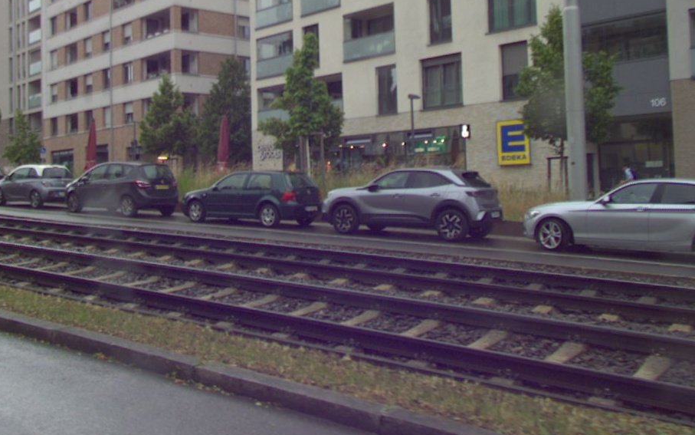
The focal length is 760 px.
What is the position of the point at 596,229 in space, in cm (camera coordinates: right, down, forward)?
(452, 16, 1509)

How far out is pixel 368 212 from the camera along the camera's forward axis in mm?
17694

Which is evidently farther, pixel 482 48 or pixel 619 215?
pixel 482 48

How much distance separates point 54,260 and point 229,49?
4377 centimetres

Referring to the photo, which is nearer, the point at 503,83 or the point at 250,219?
the point at 250,219

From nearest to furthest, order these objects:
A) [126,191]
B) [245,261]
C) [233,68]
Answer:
[245,261] → [126,191] → [233,68]

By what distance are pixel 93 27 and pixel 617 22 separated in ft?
135

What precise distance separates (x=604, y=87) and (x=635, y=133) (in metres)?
13.1

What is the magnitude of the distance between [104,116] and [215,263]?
48.9m

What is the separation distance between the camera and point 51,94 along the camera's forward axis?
6333cm

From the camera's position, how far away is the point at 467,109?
3415 centimetres

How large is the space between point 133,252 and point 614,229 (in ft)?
28.5

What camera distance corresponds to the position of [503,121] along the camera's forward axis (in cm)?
3296

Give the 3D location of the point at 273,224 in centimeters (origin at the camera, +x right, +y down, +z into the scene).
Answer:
(-187, 17, 1905)

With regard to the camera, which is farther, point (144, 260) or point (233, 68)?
point (233, 68)

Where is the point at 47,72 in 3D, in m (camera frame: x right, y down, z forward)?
(-26.21, -12.18, 63.37)

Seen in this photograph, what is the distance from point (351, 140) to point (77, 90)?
33.4 metres

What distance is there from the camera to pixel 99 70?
186 ft

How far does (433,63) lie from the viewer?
116ft

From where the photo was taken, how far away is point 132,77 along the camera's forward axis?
53380mm

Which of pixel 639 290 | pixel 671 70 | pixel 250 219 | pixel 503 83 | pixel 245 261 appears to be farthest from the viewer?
pixel 503 83

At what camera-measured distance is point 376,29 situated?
40628mm

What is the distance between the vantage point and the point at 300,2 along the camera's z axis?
41.0m
